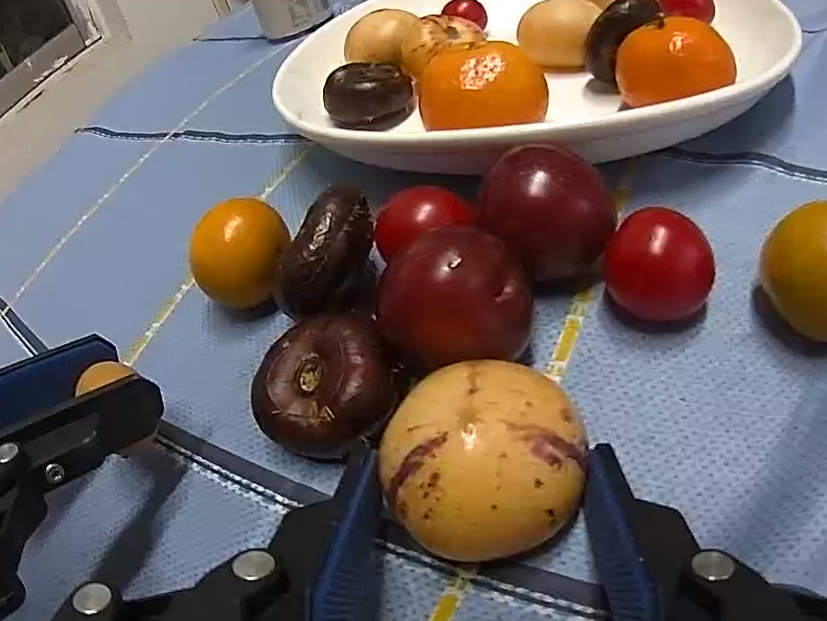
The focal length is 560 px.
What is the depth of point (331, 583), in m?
0.076
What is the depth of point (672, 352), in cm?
14.6
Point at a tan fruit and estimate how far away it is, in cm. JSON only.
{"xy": [481, 452], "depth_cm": 10.2}
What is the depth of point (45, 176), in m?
0.343
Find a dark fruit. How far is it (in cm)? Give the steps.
Location: (546, 202)
Edge pixels: (499, 156), (596, 258)
Span in pixels = √((596 − 499)² + (258 − 156)²) = 141 px
Physical span ≈ 3.9 cm
Distance from the camera = focal length × physical span / span in pixels = 560 × 3.9 / 141 = 15.5 cm
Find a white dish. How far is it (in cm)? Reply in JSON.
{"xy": [467, 149], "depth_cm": 16.7}
